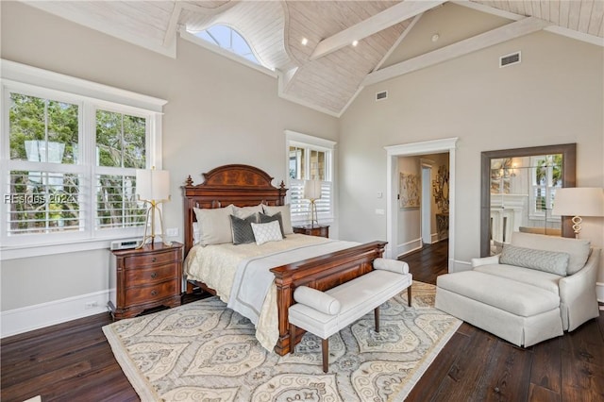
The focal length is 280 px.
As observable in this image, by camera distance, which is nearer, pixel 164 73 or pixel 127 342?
pixel 127 342

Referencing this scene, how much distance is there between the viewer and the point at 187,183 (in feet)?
13.0

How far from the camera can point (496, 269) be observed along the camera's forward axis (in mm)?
3387

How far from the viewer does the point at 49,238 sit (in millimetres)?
3000

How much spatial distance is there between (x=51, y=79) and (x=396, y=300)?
4.83m

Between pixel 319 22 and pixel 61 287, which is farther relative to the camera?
pixel 319 22

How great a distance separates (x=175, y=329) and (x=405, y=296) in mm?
2918

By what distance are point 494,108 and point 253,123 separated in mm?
4031

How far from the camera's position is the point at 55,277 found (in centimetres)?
307

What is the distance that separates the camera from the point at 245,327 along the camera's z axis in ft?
9.68

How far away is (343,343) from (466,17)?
5572 millimetres

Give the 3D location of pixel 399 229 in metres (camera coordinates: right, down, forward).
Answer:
(2.25, 0.66, 6.36)

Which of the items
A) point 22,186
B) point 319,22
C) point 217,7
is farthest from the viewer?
point 319,22

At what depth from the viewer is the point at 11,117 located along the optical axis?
281 centimetres

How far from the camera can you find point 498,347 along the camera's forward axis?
2.59 metres

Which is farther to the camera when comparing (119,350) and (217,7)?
(217,7)

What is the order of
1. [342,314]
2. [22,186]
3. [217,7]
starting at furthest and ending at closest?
[217,7]
[22,186]
[342,314]

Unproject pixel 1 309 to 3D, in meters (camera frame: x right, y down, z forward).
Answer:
(-3.00, 1.09, 2.76)

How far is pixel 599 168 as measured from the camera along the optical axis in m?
3.65

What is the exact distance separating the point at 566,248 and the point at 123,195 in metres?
5.42

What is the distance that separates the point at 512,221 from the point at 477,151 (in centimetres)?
126

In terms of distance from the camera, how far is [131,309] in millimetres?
3107

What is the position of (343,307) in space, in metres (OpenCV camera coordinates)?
(0.35, 0.91, 2.36)
